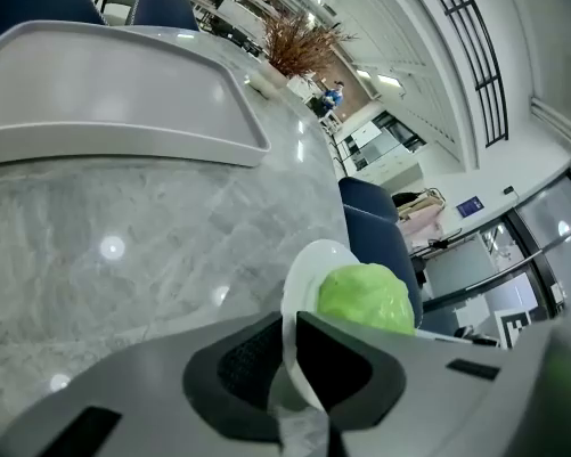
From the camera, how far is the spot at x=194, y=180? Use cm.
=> I'd say 15.1 cm.
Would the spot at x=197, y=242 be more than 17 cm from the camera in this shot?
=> no
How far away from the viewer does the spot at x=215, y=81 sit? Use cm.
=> Approximately 23.2 cm.
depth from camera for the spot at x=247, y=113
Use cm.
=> The camera is 22.6 cm from the spot at x=247, y=113.
